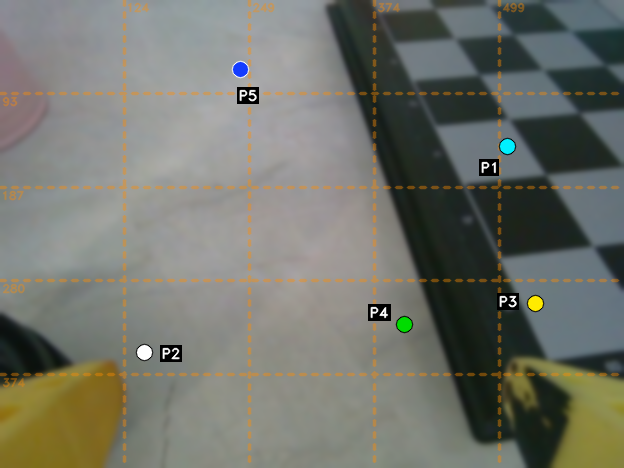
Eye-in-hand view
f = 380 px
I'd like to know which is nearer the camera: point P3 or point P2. point P3
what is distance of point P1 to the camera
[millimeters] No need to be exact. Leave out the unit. 188
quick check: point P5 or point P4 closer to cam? point P4
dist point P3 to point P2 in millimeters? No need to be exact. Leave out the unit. 162
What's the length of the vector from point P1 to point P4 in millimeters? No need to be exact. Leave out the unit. 101
